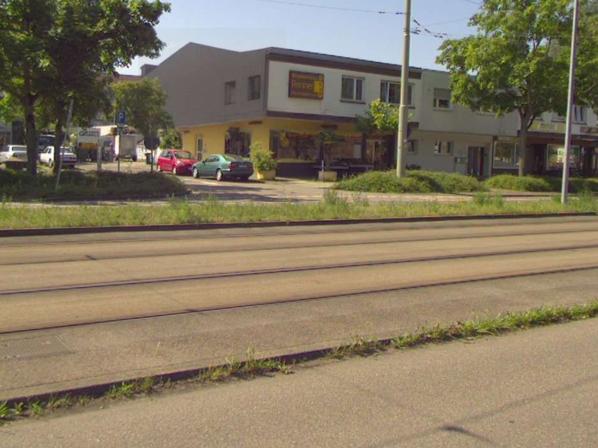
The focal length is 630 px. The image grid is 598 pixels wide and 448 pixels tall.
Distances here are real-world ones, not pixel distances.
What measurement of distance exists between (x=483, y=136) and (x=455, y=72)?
11.4m

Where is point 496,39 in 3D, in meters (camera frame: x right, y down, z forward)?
(9.90, -9.04, 32.76)

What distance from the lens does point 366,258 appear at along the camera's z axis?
9442mm

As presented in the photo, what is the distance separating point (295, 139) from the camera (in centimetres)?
4682

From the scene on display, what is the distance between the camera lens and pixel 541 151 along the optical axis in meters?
53.5

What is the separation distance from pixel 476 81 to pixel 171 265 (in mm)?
29078

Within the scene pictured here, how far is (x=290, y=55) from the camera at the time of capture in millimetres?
34540

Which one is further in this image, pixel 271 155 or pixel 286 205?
pixel 271 155

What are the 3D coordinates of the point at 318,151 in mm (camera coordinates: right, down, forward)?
(1160, -4348, 39143)

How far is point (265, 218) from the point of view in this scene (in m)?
13.1

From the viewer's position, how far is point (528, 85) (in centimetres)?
3776

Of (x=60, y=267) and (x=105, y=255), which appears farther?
(x=105, y=255)

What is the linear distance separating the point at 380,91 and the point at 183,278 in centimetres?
3378

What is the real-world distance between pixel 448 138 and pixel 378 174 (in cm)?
1836

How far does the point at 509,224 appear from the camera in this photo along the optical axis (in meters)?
15.1

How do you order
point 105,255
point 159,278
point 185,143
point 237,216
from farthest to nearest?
point 185,143
point 237,216
point 105,255
point 159,278

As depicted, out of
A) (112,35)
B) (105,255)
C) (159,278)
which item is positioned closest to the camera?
(159,278)

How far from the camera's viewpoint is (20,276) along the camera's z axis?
678 centimetres

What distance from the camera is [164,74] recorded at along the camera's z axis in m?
42.9

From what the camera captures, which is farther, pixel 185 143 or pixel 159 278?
pixel 185 143

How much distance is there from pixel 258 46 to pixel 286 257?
26401mm

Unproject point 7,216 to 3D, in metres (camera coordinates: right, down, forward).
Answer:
(-5.01, -0.11, 10.28)

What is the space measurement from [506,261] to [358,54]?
29.6 m
